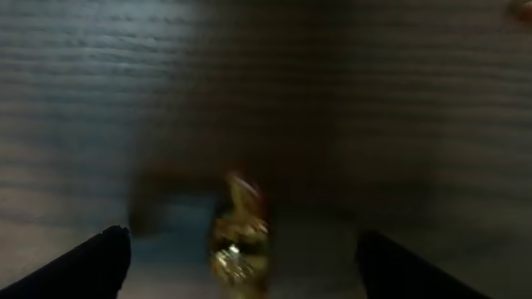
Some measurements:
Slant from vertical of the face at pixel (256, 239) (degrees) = 67°
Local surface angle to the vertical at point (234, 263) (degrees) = 86°
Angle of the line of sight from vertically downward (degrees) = 21°
